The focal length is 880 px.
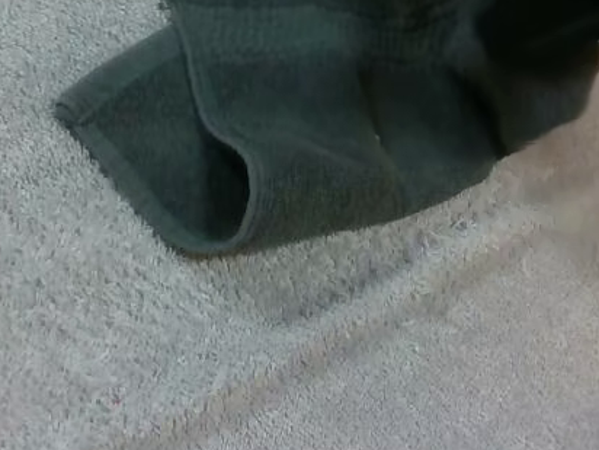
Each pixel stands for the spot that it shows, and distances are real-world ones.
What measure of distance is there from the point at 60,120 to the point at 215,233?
6.9cm

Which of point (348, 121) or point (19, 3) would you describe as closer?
point (19, 3)

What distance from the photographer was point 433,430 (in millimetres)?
360

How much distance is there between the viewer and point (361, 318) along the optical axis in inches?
14.14

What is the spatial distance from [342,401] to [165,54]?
0.151 metres

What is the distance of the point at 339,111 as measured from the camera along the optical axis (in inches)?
15.08

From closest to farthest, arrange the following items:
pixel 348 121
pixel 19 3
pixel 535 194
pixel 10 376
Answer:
pixel 10 376 → pixel 19 3 → pixel 348 121 → pixel 535 194

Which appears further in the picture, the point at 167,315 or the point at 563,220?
the point at 563,220

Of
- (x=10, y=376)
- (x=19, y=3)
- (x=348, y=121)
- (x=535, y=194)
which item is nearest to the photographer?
(x=10, y=376)

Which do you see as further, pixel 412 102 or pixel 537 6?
pixel 412 102

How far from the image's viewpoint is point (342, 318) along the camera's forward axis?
0.354 m

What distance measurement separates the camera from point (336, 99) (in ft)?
1.263

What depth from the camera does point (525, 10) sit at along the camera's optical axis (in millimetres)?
352

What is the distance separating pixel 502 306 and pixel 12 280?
0.223 m

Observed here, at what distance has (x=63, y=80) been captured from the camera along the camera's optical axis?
32.0 centimetres

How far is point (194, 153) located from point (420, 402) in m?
0.136

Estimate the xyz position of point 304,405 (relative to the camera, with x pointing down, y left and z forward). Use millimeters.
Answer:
(68, -2, 330)

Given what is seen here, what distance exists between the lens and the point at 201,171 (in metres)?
0.339

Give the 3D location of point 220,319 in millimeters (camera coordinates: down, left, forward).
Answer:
(35, 29, 322)

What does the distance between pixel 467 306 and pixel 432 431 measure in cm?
6.3

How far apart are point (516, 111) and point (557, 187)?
71mm

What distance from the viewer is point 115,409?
0.950 feet

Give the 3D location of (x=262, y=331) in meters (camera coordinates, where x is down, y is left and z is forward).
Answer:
(0.040, 0.014, 0.331)
